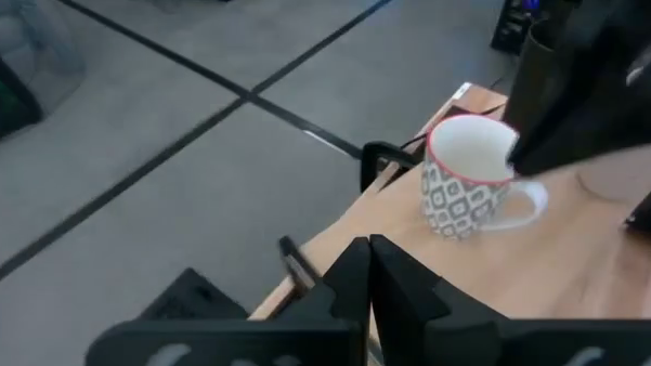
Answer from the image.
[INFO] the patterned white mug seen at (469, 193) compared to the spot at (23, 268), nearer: The patterned white mug seen at (469, 193)
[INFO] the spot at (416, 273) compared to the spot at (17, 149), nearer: The spot at (416, 273)
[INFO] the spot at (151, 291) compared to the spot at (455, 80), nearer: The spot at (151, 291)
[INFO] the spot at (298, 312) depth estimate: 6.1 centimeters
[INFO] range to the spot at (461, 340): 4.4 centimeters
